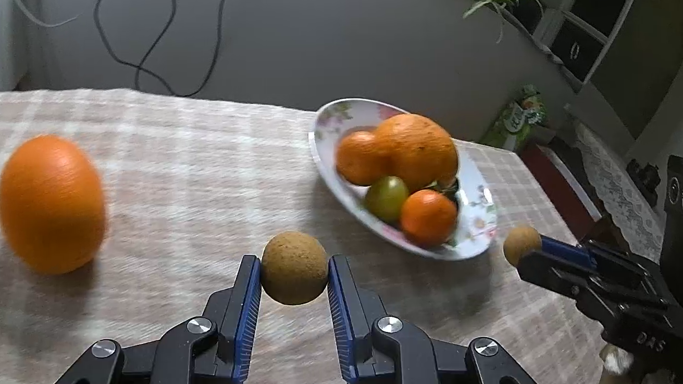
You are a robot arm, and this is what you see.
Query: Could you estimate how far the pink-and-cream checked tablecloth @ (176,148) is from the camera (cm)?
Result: ~22.8 cm
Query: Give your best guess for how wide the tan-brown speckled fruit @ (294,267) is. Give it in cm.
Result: ~2.4 cm
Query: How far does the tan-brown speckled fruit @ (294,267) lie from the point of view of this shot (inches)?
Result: ~4.3 in
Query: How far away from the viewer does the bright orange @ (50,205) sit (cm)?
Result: ~11.1 cm
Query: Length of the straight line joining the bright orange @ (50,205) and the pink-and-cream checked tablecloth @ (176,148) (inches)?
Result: ~4.8 in
